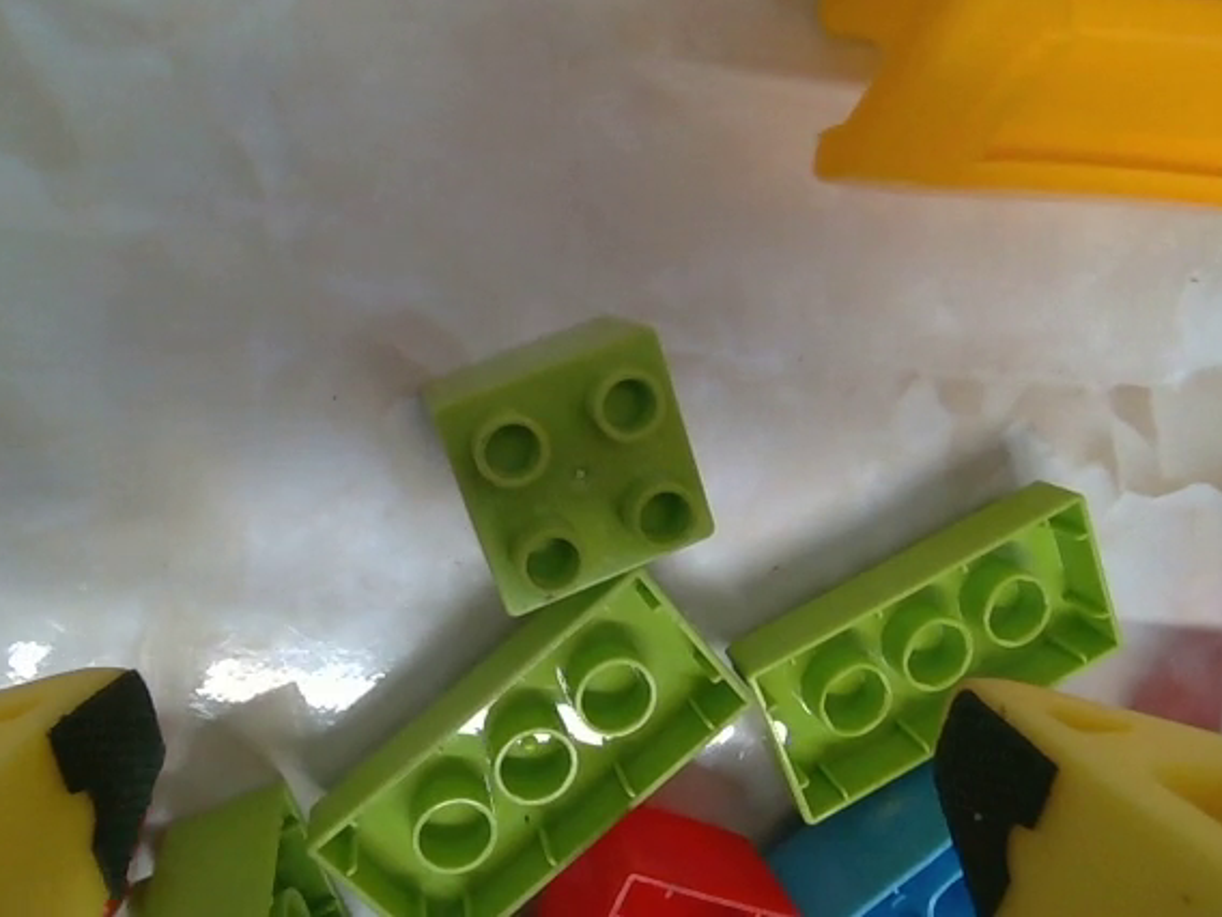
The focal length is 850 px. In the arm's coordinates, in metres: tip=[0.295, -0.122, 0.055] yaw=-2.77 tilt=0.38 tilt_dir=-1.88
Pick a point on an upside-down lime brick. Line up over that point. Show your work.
Upside-down lime brick: pixel (530, 756)
Where the gripper would land: (479, 583)
Offset right in the picture ≈ 0.007 m
Offset up in the picture ≈ -0.026 m
Picture right, in the arm's axes = (cos(yaw), sin(yaw)) = (cos(-2.77), sin(-2.77)) = (-0.932, -0.363)
Picture up, in the arm's axes = (-sin(yaw), cos(yaw)) = (0.363, -0.932)
Move = offset right × picture right + offset up × picture up = 0.007 × (-0.932, -0.363) + (-0.026) × (0.363, -0.932) = (-0.016, 0.022) m
Goal = tip + move = (0.295, -0.122) + (-0.016, 0.022) = (0.279, -0.100) m
Length of the move = √((-0.016)² + 0.022²) = 0.027 m
Already lined up (within 0.02 m)? 0.027 ≥ 0.02, so no
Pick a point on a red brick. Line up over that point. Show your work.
Red brick: pixel (670, 864)
Where the gripper would land: (479, 583)
Offset right in the picture ≈ 0.026 m
Offset up in the picture ≈ -0.040 m
Picture right, in the arm's axes = (cos(yaw), sin(yaw)) = (cos(-2.77), sin(-2.77)) = (-0.932, -0.363)
Picture up, in the arm's axes = (-sin(yaw), cos(yaw)) = (0.363, -0.932)
Move = offset right × picture right + offset up × picture up = 0.026 × (-0.932, -0.363) + (-0.040) × (0.363, -0.932) = (-0.039, 0.028) m
Goal = tip + move = (0.295, -0.122) + (-0.039, 0.028) = (0.256, -0.094) m
Length of the move = √((-0.039)² + 0.028²) = 0.048 m
Already lined up (within 0.02 m)? 0.048 ≥ 0.02, so no
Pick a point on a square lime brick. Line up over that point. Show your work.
Square lime brick: pixel (569, 461)
Where the gripper would land: (479, 583)
Offset right in the picture ≈ 0.009 m
Offset up in the picture ≈ 0.024 m
Picture right, in the arm's axes = (cos(yaw), sin(yaw)) = (cos(-2.77), sin(-2.77)) = (-0.932, -0.363)
Picture up, in the arm's axes = (-sin(yaw), cos(yaw)) = (0.363, -0.932)
Move = offset right × picture right + offset up × picture up = 0.009 × (-0.932, -0.363) + 0.024 × (0.363, -0.932) = (0.000, -0.026) m
Goal = tip + move = (0.295, -0.122) + (0.000, -0.026) = (0.295, -0.148) m
Length of the move = √(0.000² + (-0.026)²) = 0.026 m
Already lined up (within 0.02 m)? 0.026 ≥ 0.02, so no
